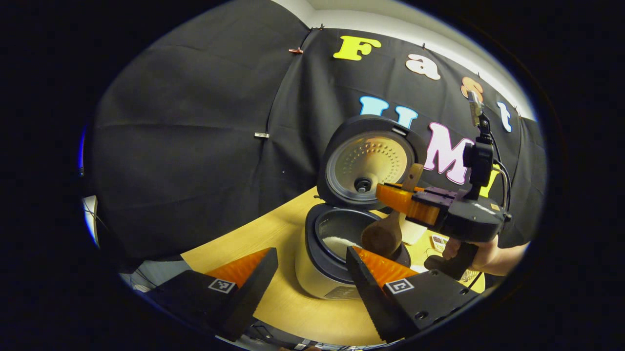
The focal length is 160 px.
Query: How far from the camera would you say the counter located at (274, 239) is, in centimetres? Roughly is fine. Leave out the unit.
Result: 42
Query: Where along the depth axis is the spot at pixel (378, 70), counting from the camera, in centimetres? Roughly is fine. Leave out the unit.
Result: 69
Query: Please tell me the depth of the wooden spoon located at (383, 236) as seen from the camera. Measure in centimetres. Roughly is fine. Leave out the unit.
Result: 23
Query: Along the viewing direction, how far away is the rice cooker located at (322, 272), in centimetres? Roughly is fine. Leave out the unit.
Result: 20
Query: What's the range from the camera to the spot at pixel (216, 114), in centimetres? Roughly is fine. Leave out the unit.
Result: 56
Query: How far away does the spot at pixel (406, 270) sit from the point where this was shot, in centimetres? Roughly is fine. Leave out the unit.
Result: 8
